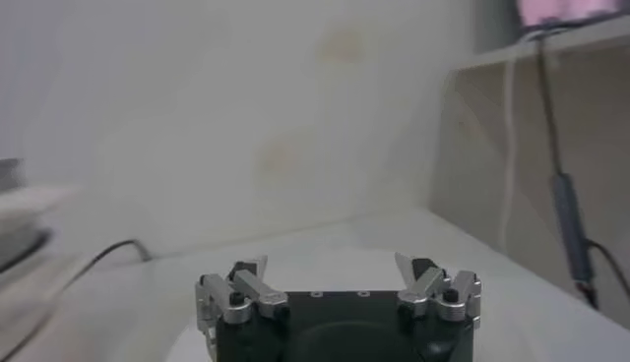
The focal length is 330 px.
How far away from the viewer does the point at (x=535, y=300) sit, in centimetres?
32.1
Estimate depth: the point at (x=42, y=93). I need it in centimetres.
50.5
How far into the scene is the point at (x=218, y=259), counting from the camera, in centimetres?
53.5
